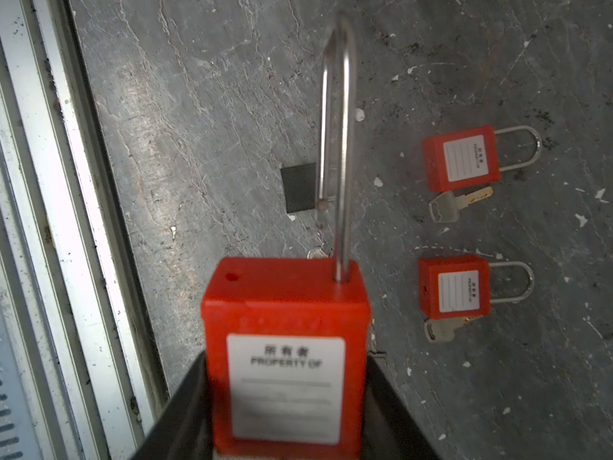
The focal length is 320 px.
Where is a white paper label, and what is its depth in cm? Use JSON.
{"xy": [285, 372], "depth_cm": 7.6}
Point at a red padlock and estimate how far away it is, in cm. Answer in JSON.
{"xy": [461, 156], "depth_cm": 23.3}
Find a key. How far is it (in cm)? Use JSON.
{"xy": [445, 206], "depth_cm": 25.3}
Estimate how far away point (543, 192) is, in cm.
25.8
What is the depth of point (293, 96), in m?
0.25
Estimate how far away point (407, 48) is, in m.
0.25
